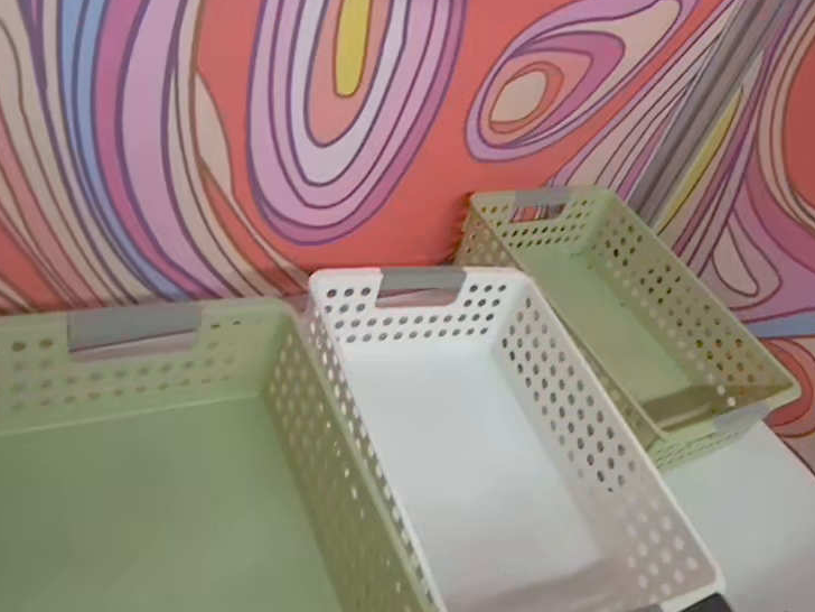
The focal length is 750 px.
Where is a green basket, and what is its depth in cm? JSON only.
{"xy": [698, 379], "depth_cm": 77.4}
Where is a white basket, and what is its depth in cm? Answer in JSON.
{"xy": [563, 553], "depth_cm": 56.6}
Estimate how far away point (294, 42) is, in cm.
54.5
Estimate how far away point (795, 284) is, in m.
0.808
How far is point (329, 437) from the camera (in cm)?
48.3
